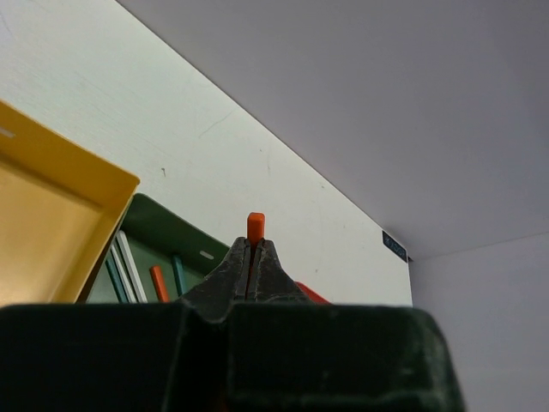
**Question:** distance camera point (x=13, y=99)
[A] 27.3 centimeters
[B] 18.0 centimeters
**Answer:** A

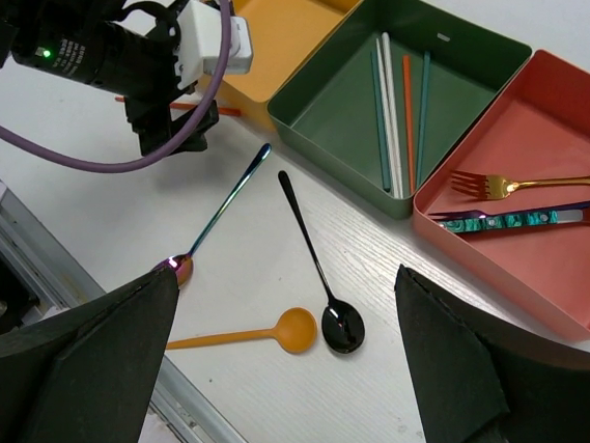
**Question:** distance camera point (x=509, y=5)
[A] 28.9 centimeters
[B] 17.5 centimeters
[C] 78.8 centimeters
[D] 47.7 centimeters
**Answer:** D

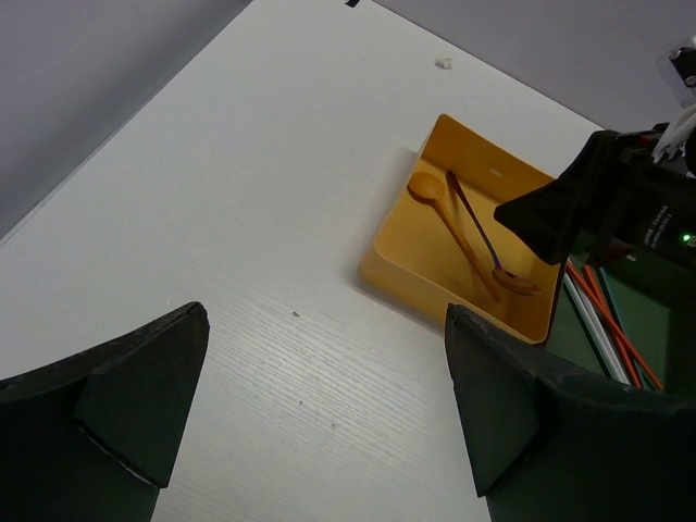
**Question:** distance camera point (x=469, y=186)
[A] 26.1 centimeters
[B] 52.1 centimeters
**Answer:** B

